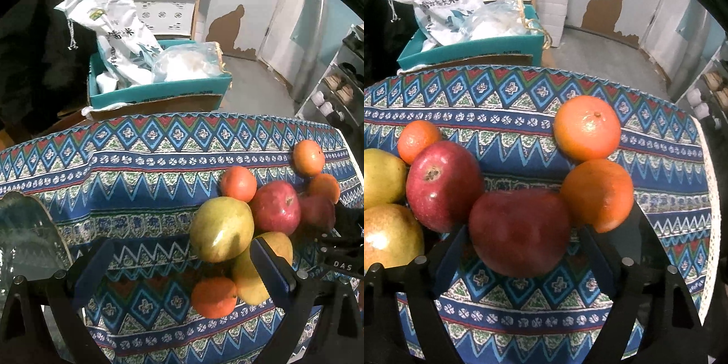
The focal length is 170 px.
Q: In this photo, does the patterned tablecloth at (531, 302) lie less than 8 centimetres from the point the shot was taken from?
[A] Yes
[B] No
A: [B] No
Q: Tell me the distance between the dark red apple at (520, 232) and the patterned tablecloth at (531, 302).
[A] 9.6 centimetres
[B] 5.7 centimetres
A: [A] 9.6 centimetres
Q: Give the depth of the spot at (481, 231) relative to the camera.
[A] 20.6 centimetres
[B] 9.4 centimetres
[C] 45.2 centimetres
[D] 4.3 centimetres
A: [B] 9.4 centimetres
